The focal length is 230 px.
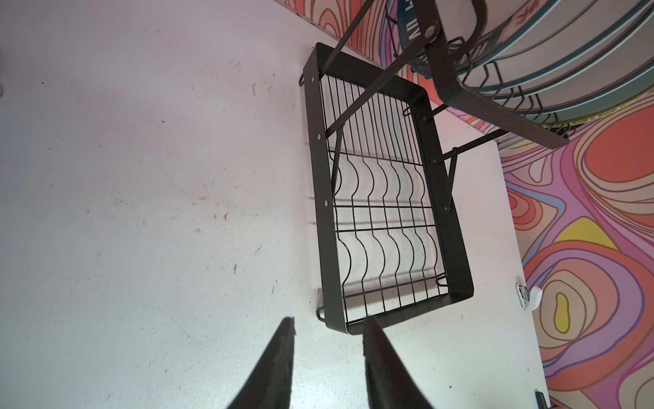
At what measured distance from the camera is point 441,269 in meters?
0.459

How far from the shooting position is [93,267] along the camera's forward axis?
8.97 inches

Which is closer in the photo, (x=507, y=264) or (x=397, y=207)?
(x=397, y=207)

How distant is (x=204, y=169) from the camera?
0.301m

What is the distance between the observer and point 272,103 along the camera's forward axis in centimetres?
37.9

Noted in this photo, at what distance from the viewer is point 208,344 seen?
25.8cm

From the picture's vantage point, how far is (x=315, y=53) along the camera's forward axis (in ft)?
1.179

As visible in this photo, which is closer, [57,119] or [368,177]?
[57,119]

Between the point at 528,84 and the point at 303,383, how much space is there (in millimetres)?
400

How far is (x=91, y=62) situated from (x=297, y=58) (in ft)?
0.956

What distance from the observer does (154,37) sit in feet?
1.024

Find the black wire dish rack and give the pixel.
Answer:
[389, 212]

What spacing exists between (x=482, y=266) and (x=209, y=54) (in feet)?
2.280

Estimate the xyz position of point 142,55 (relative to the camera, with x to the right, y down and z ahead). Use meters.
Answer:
(-0.246, -0.178, 0.299)

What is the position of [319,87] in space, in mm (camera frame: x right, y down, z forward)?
(-15, -158, 340)

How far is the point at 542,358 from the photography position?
0.632 m

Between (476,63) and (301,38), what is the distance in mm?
387

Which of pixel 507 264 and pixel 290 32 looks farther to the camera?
pixel 507 264
